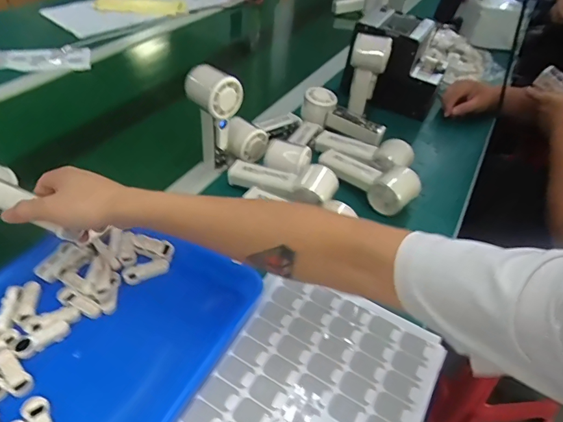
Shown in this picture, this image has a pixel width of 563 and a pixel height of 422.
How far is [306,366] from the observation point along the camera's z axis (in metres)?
0.417

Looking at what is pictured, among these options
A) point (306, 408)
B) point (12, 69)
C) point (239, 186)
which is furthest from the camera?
point (12, 69)

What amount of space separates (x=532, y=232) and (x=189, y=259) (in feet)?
2.494

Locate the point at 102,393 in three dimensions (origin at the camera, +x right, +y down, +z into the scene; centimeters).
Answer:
(-17.1, 17.5, 38.9)

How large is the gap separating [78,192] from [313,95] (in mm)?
456

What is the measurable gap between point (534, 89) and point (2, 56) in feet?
3.524

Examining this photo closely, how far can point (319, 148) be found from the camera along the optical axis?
2.293 feet

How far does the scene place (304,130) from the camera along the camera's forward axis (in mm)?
734

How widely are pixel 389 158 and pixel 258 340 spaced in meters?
0.343

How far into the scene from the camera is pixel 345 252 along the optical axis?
1.151 ft

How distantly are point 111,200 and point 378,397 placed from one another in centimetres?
32.3

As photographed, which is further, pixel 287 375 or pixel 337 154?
pixel 337 154

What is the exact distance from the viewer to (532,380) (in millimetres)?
293

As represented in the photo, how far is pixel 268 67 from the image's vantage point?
1.750 metres

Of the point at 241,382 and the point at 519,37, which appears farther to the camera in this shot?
the point at 519,37

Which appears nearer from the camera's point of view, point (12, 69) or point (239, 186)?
point (239, 186)

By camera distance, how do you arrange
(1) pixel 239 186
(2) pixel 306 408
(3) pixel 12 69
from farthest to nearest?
(3) pixel 12 69 > (1) pixel 239 186 > (2) pixel 306 408

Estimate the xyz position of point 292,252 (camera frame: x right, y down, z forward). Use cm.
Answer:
(1.0, 3.7, 36.3)

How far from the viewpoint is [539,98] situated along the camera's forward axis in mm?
799

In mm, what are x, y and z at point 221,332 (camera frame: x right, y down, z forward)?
(-67, 136, 456)

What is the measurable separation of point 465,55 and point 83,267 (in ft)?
3.328

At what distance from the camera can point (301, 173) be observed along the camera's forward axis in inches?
23.64

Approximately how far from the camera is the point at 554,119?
812mm
